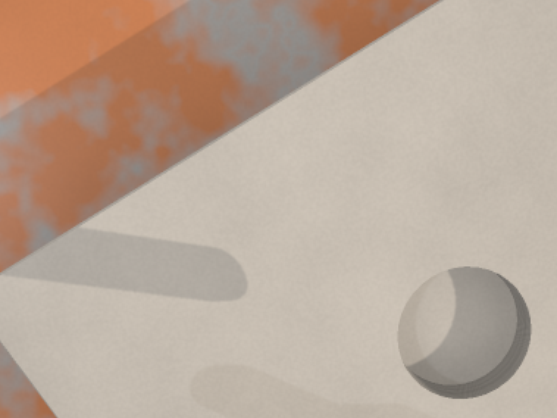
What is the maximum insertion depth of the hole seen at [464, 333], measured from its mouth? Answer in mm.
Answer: 9mm.
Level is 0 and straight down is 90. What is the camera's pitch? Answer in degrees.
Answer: 85°.
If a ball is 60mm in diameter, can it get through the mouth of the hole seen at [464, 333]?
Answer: No.
